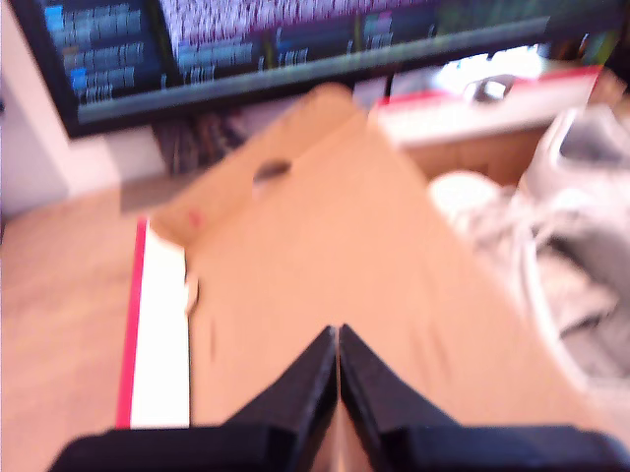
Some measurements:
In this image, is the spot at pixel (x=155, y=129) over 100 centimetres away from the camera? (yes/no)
No.
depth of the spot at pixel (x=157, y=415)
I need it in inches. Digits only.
9.7
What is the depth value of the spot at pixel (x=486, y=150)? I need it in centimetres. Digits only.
41.6
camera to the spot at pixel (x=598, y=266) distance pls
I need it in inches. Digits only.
10.6
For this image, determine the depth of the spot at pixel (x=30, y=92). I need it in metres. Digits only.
0.402
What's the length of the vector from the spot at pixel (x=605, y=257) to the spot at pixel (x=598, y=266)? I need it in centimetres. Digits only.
0.9
